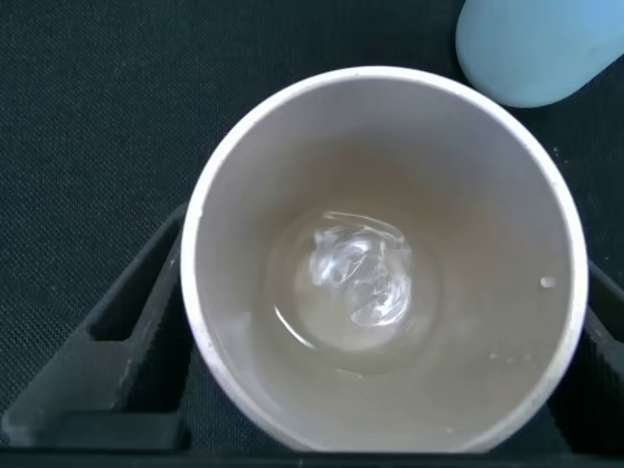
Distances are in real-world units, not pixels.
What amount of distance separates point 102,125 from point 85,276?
0.227 ft

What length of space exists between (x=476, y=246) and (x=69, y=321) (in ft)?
0.516

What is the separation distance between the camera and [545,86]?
17.6 centimetres

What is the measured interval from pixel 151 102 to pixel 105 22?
51mm

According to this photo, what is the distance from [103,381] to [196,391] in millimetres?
101

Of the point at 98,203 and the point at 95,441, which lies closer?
the point at 95,441

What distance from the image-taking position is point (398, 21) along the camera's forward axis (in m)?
0.206

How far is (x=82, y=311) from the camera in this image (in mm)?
171

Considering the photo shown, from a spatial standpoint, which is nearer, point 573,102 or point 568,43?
point 568,43

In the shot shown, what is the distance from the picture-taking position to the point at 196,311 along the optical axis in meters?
0.076

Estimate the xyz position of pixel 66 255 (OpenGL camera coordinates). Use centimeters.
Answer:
(-10.3, -0.9, -17.6)

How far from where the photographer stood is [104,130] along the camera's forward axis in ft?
0.625

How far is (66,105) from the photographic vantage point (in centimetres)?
19.3

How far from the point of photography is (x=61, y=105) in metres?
0.193

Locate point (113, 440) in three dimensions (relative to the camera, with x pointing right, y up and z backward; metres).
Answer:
(-0.030, -0.031, -0.064)

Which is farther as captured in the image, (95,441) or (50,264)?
(50,264)

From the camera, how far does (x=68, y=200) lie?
0.182 metres
